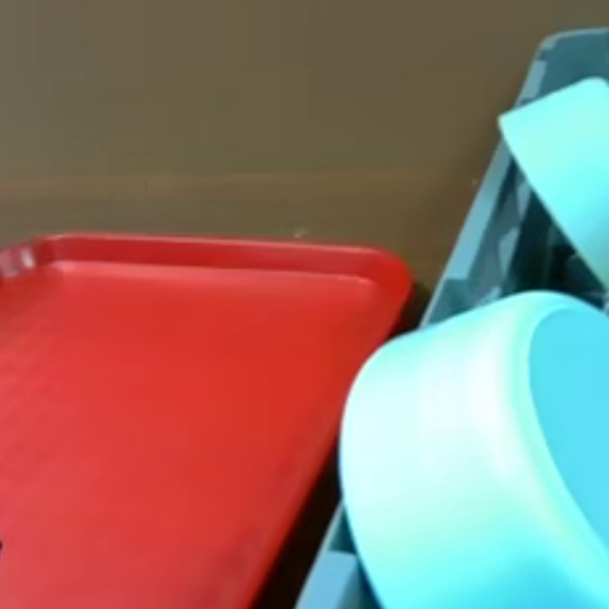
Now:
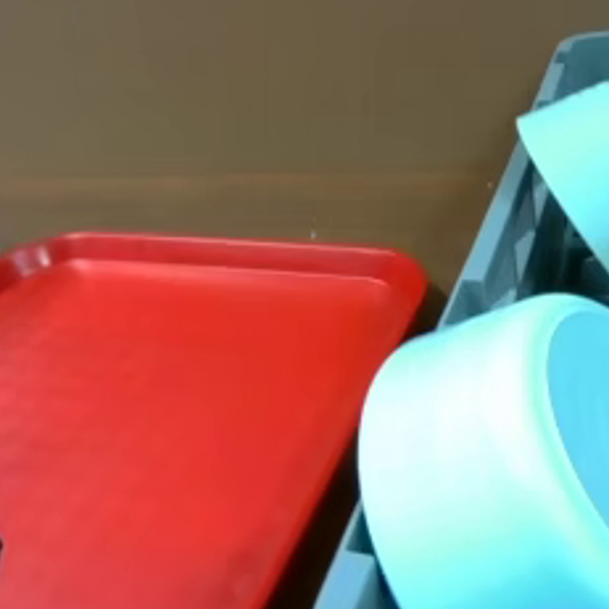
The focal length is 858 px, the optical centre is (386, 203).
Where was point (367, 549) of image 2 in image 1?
[350, 549]
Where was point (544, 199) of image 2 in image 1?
[527, 196]
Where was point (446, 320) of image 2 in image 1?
[430, 318]
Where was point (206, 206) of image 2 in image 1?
[191, 206]
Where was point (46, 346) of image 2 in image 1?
[29, 348]
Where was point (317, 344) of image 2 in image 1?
[302, 343]
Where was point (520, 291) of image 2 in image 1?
[504, 288]
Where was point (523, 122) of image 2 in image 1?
[506, 119]
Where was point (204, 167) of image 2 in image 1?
[188, 166]
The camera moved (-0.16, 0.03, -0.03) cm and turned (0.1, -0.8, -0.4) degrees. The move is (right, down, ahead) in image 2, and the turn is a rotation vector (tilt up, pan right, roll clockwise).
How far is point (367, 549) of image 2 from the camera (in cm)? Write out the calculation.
Match in image 1: (350, 549)
Lens distortion: small
Without the rotation = (350, 549) rotated by (-0.1, 0.8, 0.4) degrees = (360, 550)
Parallax in x = 360 - 367 = -7 px, too small to triangulate
Estimated depth ~ 20.8 cm
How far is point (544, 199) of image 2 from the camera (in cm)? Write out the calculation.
Match in image 1: (527, 196)
Lens distortion: small
Without the rotation = (527, 196) rotated by (-0.1, 0.8, 0.4) degrees = (539, 199)
Parallax in x = 539 - 544 = -5 px, too small to triangulate
Estimated depth ~ 38.6 cm
